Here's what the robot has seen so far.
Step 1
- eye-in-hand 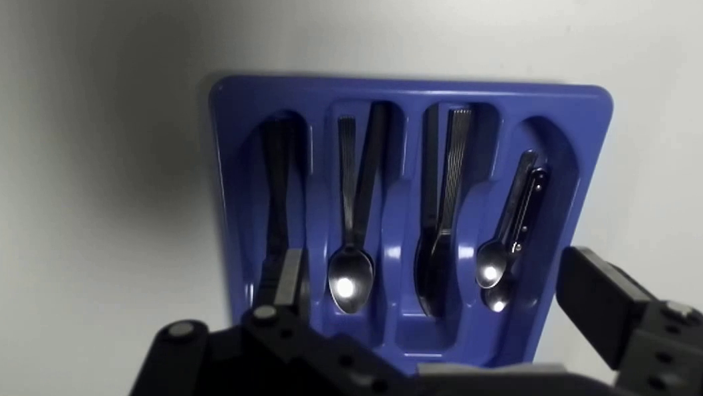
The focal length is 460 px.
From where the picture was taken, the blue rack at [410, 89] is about 31.7 cm away.
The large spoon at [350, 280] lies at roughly 40.2 cm from the camera.
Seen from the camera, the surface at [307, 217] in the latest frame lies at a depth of 39.7 cm.
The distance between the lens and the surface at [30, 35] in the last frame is 33.1 cm.
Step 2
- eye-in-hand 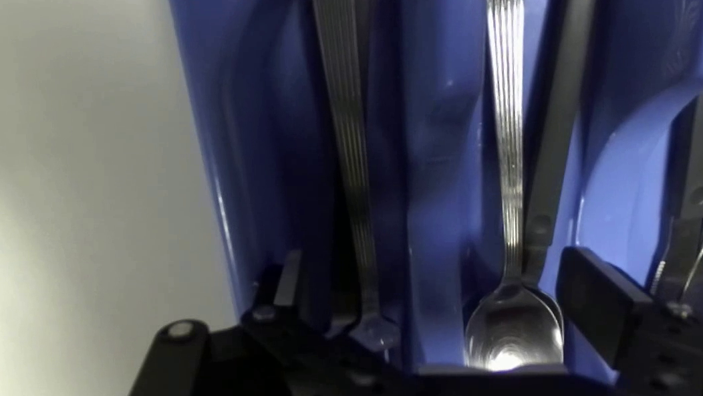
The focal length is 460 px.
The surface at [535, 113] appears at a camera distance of 17.5 cm.
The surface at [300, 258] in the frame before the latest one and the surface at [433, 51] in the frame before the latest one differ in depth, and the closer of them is the surface at [300, 258] in the frame before the latest one.
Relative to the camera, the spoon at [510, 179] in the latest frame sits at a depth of 17.9 cm.
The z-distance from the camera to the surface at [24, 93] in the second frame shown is 16.4 cm.
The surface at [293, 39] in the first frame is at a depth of 33.9 cm.
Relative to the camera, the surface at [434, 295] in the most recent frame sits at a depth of 19.2 cm.
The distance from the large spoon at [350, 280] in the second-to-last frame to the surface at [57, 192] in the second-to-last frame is 26.3 cm.
